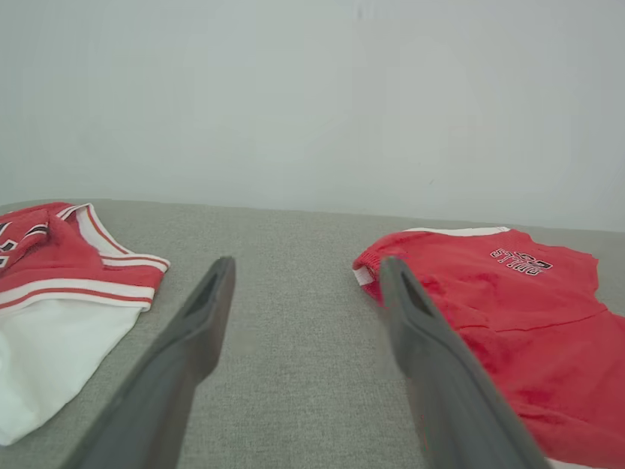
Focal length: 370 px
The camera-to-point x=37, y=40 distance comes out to 47.4cm.
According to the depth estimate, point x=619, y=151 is 68.3cm from the camera.
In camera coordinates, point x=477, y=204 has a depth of 69.8cm.
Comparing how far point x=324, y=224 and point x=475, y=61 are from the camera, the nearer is point x=324, y=224.
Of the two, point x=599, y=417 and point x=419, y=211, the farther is point x=419, y=211.
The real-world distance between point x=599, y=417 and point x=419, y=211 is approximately 47.5cm.
